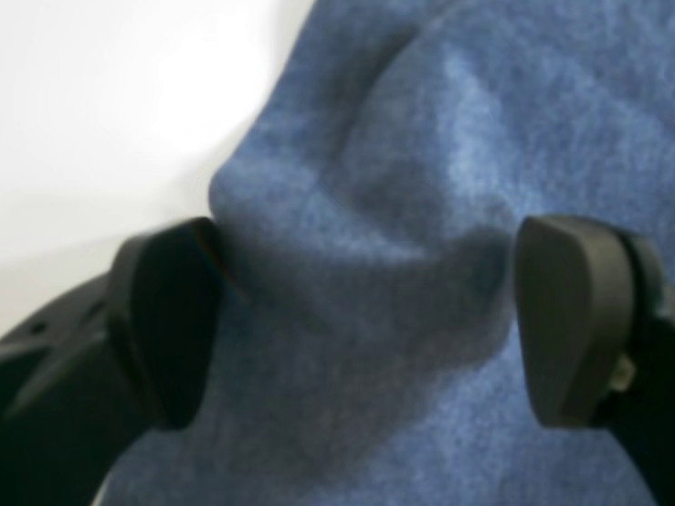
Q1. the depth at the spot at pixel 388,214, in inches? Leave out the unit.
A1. 4.2

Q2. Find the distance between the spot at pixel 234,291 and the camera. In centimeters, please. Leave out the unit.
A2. 11.2

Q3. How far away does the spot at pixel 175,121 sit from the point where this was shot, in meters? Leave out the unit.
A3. 0.130

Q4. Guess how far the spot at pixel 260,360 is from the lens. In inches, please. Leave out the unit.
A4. 4.3

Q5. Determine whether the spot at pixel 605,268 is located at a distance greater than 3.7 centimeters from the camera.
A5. Yes

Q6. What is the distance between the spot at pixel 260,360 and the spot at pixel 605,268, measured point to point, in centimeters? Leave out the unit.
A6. 7.2

